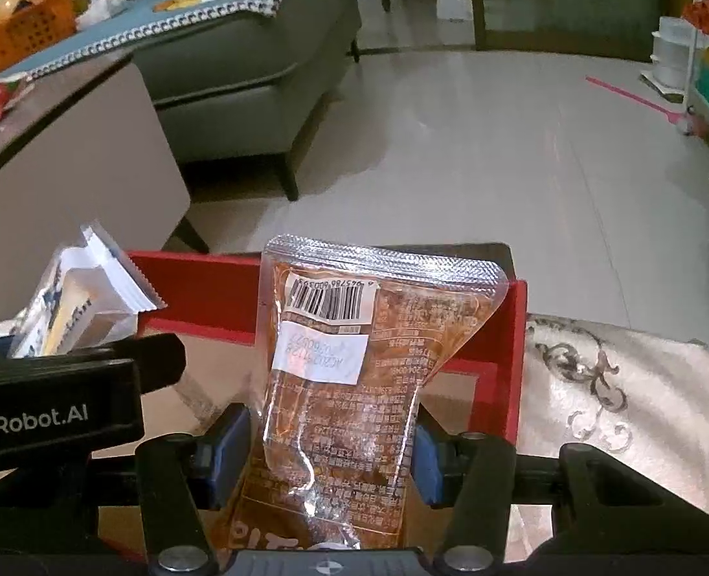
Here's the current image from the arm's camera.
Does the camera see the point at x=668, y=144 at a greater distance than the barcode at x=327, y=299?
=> Yes.
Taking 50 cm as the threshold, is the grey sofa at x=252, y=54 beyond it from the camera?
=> Yes.
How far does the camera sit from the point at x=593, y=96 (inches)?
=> 45.2 in.
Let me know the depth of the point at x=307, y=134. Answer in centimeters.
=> 115.0 cm.
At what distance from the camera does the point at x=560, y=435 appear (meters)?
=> 0.239 m.
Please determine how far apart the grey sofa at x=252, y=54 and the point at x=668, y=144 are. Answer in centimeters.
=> 93.8 cm.
